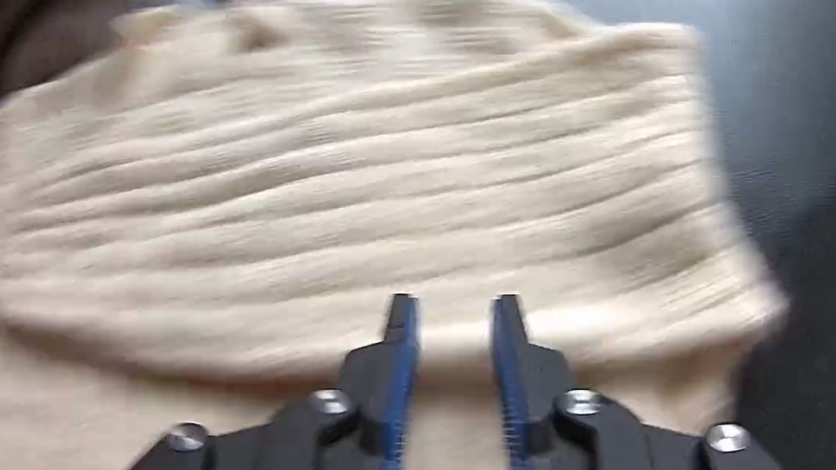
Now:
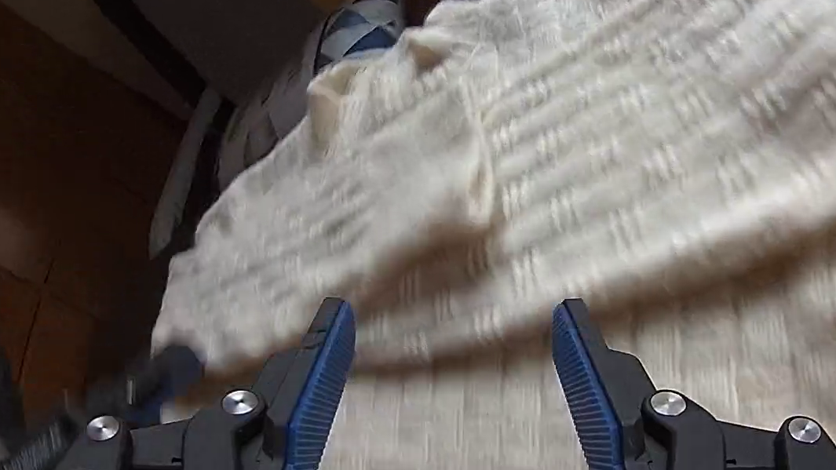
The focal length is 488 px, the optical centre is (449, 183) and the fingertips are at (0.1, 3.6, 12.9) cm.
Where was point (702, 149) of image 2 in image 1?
[527, 243]
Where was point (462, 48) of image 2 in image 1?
[299, 40]
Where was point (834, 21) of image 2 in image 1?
[693, 166]
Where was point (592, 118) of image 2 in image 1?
[420, 168]
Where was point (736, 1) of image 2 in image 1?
[603, 109]
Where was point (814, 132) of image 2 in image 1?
[638, 266]
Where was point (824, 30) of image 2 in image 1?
[680, 171]
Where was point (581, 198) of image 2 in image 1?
[390, 250]
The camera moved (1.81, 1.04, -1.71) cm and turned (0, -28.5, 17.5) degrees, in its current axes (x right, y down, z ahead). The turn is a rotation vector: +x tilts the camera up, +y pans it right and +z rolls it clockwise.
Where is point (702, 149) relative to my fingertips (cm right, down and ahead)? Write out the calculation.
Same point in image 1: (527, 243)
Lens distortion: too large to triangulate
Estimated depth: about 14.0 cm
Right of the camera: about 8.1 cm
Down from the camera: about -1.1 cm
From the fingertips = (right, down, depth) - fingertips = (8.1, -1.1, 14.0) - (0.1, 3.6, 12.9) = (8.0, -4.7, 1.1) cm
Would the fingertips close on that exact spot? no
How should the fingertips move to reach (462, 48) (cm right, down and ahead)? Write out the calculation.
Same point in image 1: (299, 40)
Lens distortion: too large to triangulate
Estimated depth: about 27.2 cm
Right of the camera: about 0.7 cm
Down from the camera: about -7.8 cm
From the fingertips = (right, down, depth) - fingertips = (0.7, -7.8, 27.2) - (0.1, 3.6, 12.9) = (0.6, -11.4, 14.3) cm
Would the fingertips close on that exact spot? no
